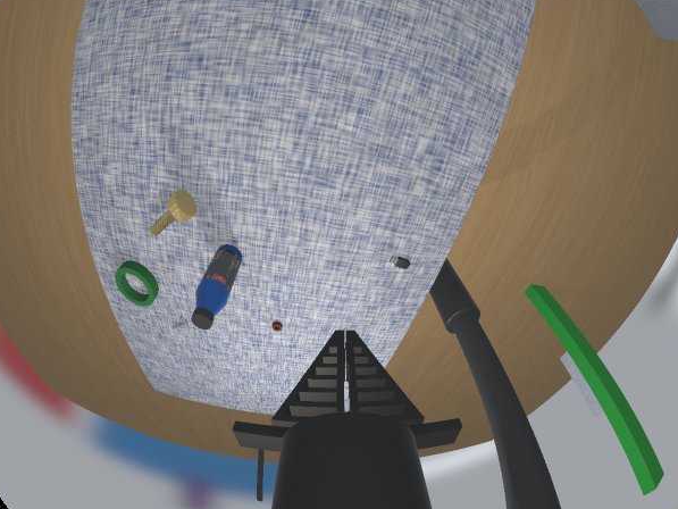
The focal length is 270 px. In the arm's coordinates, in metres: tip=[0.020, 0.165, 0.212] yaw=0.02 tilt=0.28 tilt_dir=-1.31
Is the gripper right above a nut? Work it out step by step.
Nut: at (277, 326)
Spot straight below the gripper: (330, 190)
Offset right in the picture ≈ -0.119 m
Offset up in the picture ≈ -0.295 m
Picture right, in the arm's axes = (cos(yaw), sin(yaw)) = (cos(0.02), sin(0.02)) = (1.000, 0.020)
Picture up, in the arm's axes = (-sin(yaw), cos(yaw)) = (-0.020, 1.000)
Move = offset right × picture right + offset up × picture up = -0.119 × (1.000, 0.020) + (-0.295) × (-0.020, 1.000) = (-0.113, -0.297) m
Target = tip + move = (0.020, 0.165) + (-0.113, -0.297) = (-0.093, -0.132) m
Length of the move = √((-0.113)² + (-0.297)²) = 0.318 m
Lined up (within 0.02 m)? 0.318 ≥ 0.02, so no
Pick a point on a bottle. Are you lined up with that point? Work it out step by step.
Bottle: at (216, 285)
Spot straight below the gripper: (330, 190)
Offset right in the picture ≈ -0.166 m
Offset up in the picture ≈ -0.092 m
Picture right, in the arm's axes = (cos(yaw), sin(yaw)) = (cos(0.02), sin(0.02)) = (1.000, 0.020)
Picture up, in the arm's axes = (-sin(yaw), cos(yaw)) = (-0.020, 1.000)
Move = offset right × picture right + offset up × picture up = -0.166 × (1.000, 0.020) + (-0.092) × (-0.020, 1.000) = (-0.164, -0.095) m
Target = tip + move = (0.020, 0.165) + (-0.164, -0.095) = (-0.144, 0.070) m
Length of the move = √((-0.164)² + (-0.095)²) = 0.190 m
Lined up (within 0.02 m)? 0.190 ≥ 0.02, so no
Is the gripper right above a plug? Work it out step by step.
Plug: at (400, 263)
Spot straight below the gripper: (330, 190)
Offset right in the picture ≈ 0.120 m
Offset up in the picture ≈ -0.133 m
Picture right, in the arm's axes = (cos(yaw), sin(yaw)) = (cos(0.02), sin(0.02)) = (1.000, 0.020)
Picture up, in the arm's axes = (-sin(yaw), cos(yaw)) = (-0.020, 1.000)
Move = offset right × picture right + offset up × picture up = 0.120 × (1.000, 0.020) + (-0.133) × (-0.020, 1.000) = (0.123, -0.131) m
Target = tip + move = (0.020, 0.165) + (0.123, -0.131) = (0.143, 0.034) m
Length of the move = √(0.123² + (-0.131)²) = 0.180 m
Lined up (within 0.02 m)? 0.180 ≥ 0.02, so no
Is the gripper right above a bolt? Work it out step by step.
Bolt: at (180, 210)
Spot straight below the gripper: (330, 190)
Offset right in the picture ≈ -0.223 m
Offset up in the picture ≈ 0.000 m
Picture right, in the arm's axes = (cos(yaw), sin(yaw)) = (cos(0.02), sin(0.02)) = (1.000, 0.020)
Picture up, in the arm's axes = (-sin(yaw), cos(yaw)) = (-0.020, 1.000)
Move = offset right × picture right + offset up × picture up = -0.223 × (1.000, 0.020) + 0.000 × (-0.020, 1.000) = (-0.223, -0.004) m
Target = tip + move = (0.020, 0.165) + (-0.223, -0.004) = (-0.203, 0.161) m
Length of the move = √((-0.223)² + (-0.004)²) = 0.223 m
Lined up (within 0.02 m)? 0.223 ≥ 0.02, so no
